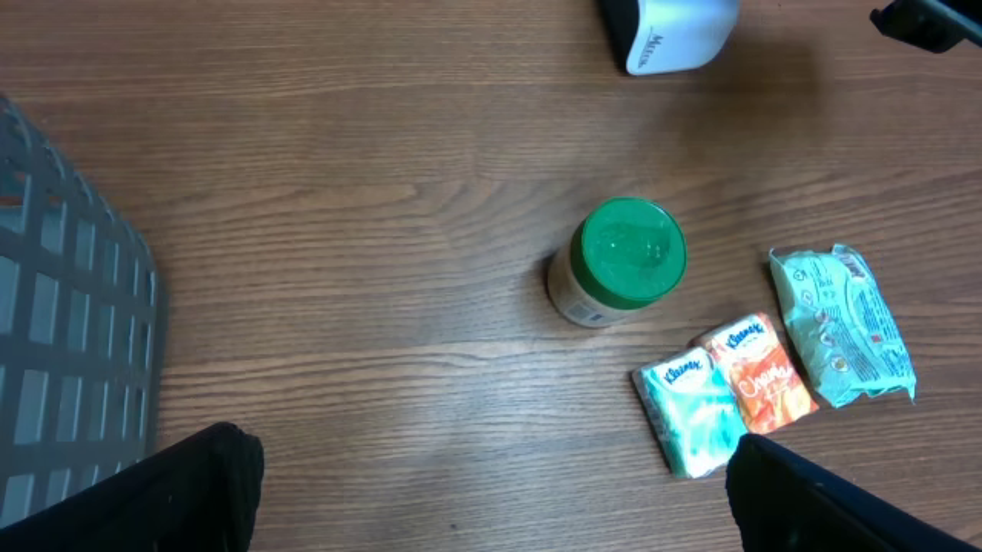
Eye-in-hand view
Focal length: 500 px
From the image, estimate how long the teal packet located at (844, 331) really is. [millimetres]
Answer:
111 mm
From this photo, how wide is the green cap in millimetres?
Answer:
68 mm
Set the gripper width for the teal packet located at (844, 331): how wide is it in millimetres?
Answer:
75 mm
